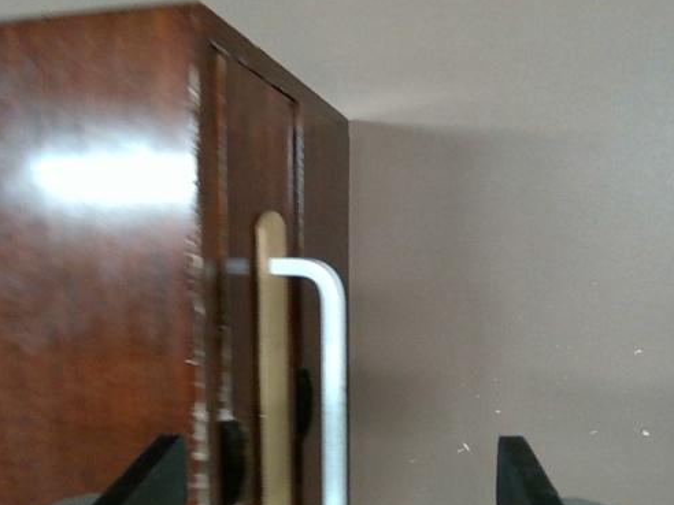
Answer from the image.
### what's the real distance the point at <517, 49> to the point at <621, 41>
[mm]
It comes to 65 mm.

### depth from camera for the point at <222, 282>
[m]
Its depth is about 0.202 m.

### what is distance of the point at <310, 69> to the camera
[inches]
The depth is 15.3 in.

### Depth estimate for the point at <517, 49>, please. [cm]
Roughly 34.9 cm.

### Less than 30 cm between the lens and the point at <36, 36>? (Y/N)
Y.

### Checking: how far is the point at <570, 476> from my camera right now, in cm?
I'd say 35.0 cm.

